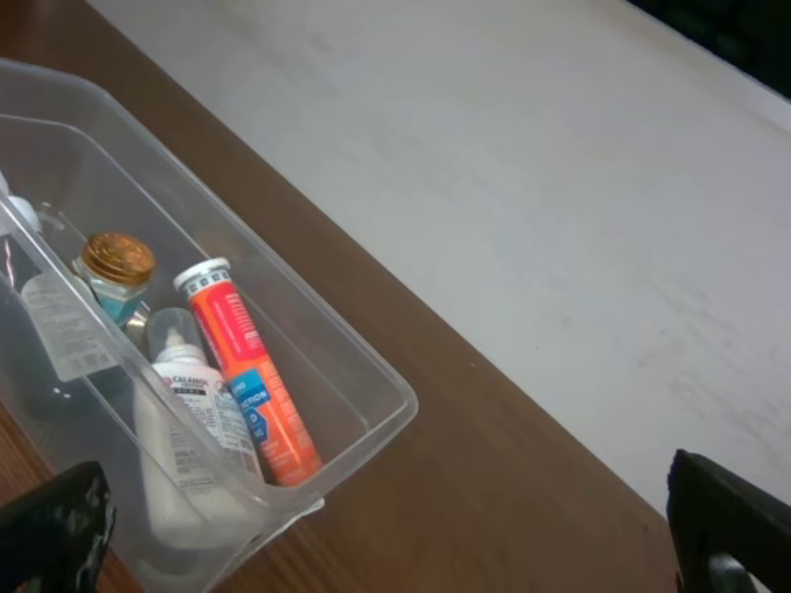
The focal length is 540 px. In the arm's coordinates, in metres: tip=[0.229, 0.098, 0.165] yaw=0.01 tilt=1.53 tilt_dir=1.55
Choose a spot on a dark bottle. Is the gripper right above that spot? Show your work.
Dark bottle: pixel (50, 351)
Where the gripper would land: below the picture
Error right in the picture ~ -0.093 m
Error up in the picture ~ 0.141 m
Picture right, in the arm's axes = (cos(yaw), sin(yaw)) = (cos(0.01), sin(0.01)) = (1.000, 0.010)
Picture up, in the arm's axes = (-sin(yaw), cos(yaw)) = (-0.010, 1.000)
Move = error right * picture right + error up * picture up = -0.093 * (1.000, 0.010) + 0.141 * (-0.010, 1.000) = (-0.094, 0.140) m
Target = tip + move = (0.229, 0.098) + (-0.094, 0.140) = (0.135, 0.238) m
Distance to move = sqrt((-0.094)**2 + 0.140**2) = 0.169 m
Lined up (within 0.02 m)? 0.169 >= 0.02, so no
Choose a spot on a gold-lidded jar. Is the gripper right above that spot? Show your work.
Gold-lidded jar: pixel (116, 262)
Where the gripper would land: below the picture
Error right in the picture ~ -0.099 m
Error up in the picture ~ 0.218 m
Picture right, in the arm's axes = (cos(yaw), sin(yaw)) = (cos(0.01), sin(0.01)) = (1.000, 0.010)
Picture up, in the arm's axes = (-sin(yaw), cos(yaw)) = (-0.010, 1.000)
Move = error right * picture right + error up * picture up = -0.099 * (1.000, 0.010) + 0.218 * (-0.010, 1.000) = (-0.101, 0.217) m
Target = tip + move = (0.229, 0.098) + (-0.101, 0.217) = (0.128, 0.315) m
Distance to move = sqrt((-0.101)**2 + 0.217**2) = 0.239 m
Lined up (within 0.02 m)? 0.239 >= 0.02, so no
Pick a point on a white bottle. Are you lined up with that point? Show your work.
White bottle: pixel (226, 526)
Where the gripper would land: below the picture
Error right in the picture ~ 0.011 m
Error up in the picture ~ 0.085 m
Picture right, in the arm's axes = (cos(yaw), sin(yaw)) = (cos(0.01), sin(0.01)) = (1.000, 0.010)
Picture up, in the arm's axes = (-sin(yaw), cos(yaw)) = (-0.010, 1.000)
Move = error right * picture right + error up * picture up = 0.011 * (1.000, 0.010) + 0.085 * (-0.010, 1.000) = (0.010, 0.085) m
Target = tip + move = (0.229, 0.098) + (0.010, 0.085) = (0.239, 0.183) m
Distance to move = sqrt(0.010**2 + 0.085**2) = 0.086 m
Lined up (within 0.02 m)? 0.086 >= 0.02, so no
